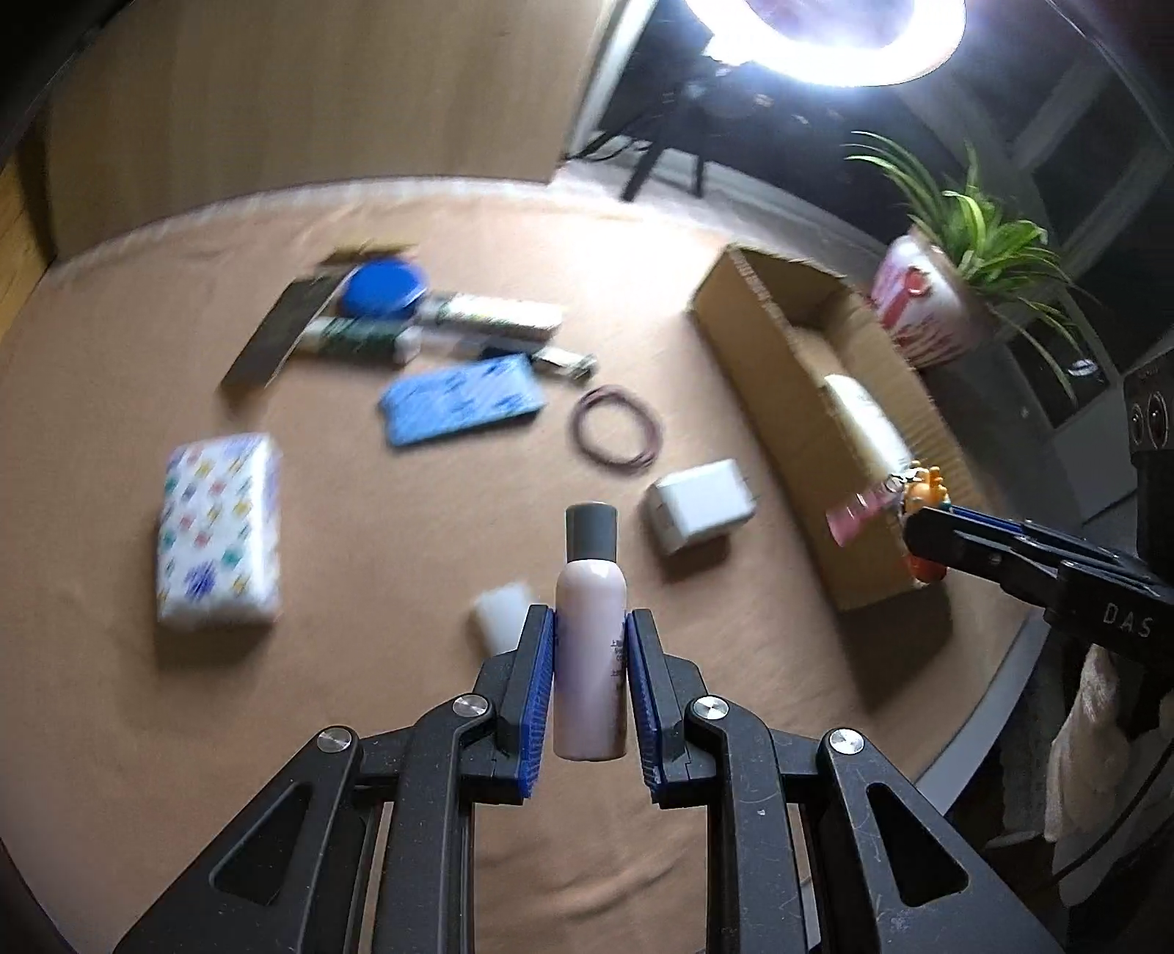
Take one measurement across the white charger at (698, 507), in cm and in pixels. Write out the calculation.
Real span ≈ 3.8 cm
Edge pixels: (683, 469), (711, 539)
Apparent span = √((711 − 683)² + (539 − 469)²) = 75 px
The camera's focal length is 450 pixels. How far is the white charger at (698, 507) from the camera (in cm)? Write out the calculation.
Depth = focal length × real span / apparent span = 450 × 3.8 / 75 = 22.8 cm
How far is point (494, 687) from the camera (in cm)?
8.9
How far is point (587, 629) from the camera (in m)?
0.11
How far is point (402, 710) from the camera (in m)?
0.16
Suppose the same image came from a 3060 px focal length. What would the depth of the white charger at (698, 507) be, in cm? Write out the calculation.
Depth = focal length × real span / apparent span = 3060 × 3.8 / 75 = 155.0 cm
